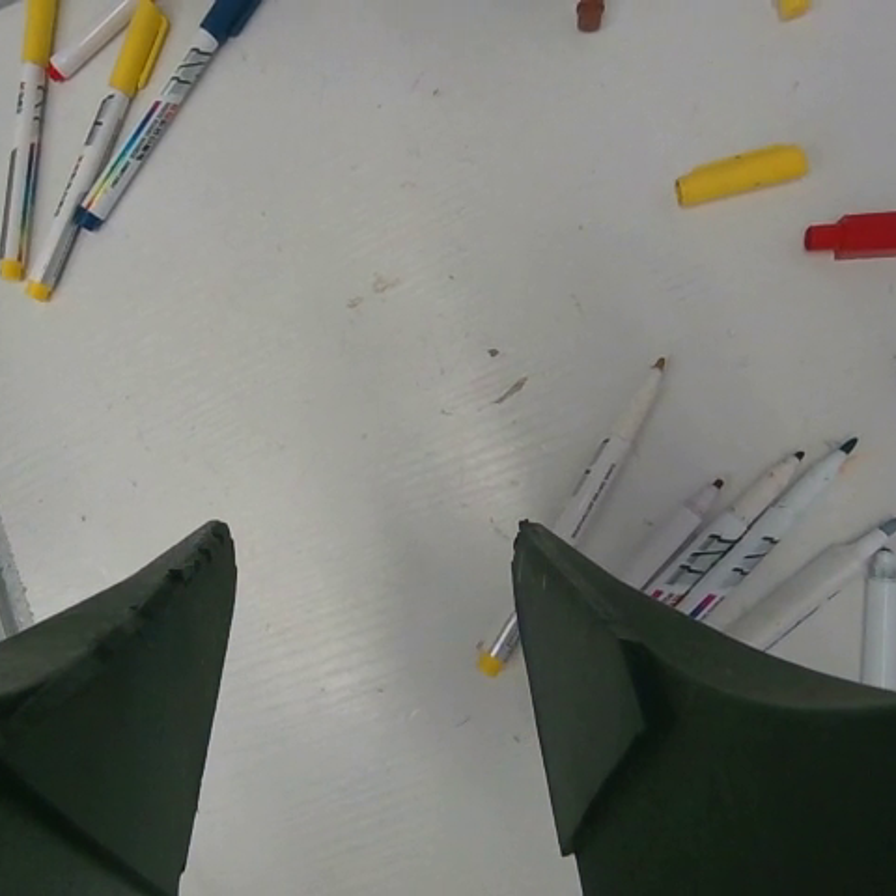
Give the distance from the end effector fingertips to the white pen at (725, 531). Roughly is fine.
About 6 inches
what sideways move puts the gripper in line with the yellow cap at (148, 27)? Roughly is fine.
Left 4 inches
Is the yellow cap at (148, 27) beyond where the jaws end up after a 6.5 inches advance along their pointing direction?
Yes
